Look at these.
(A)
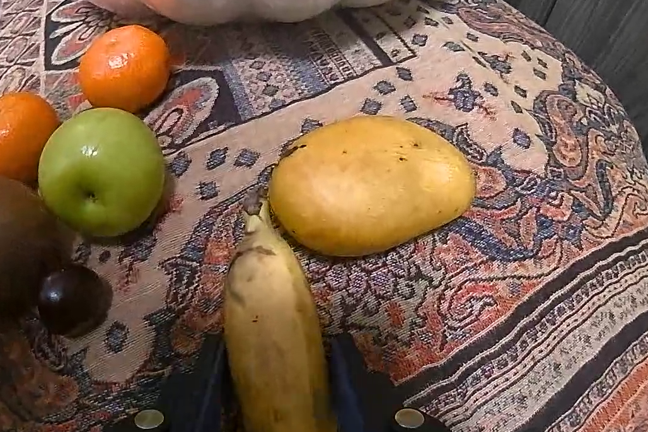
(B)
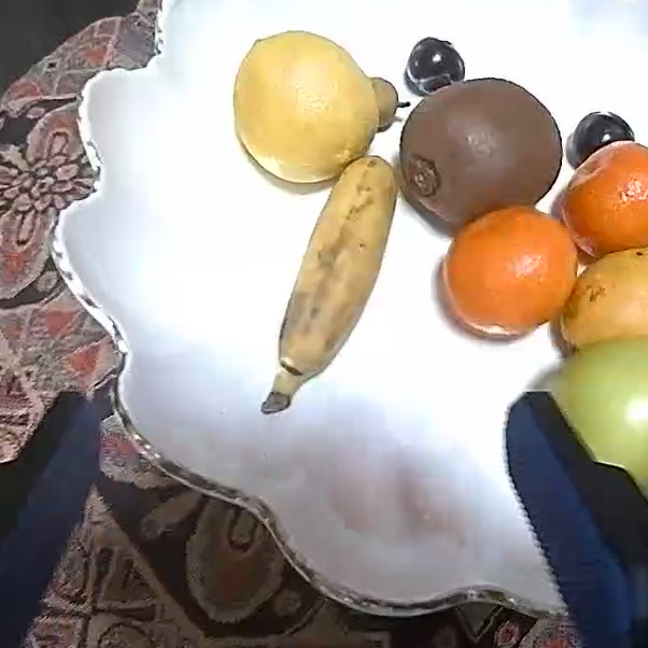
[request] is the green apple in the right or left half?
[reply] Right.
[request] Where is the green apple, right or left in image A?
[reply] Left.
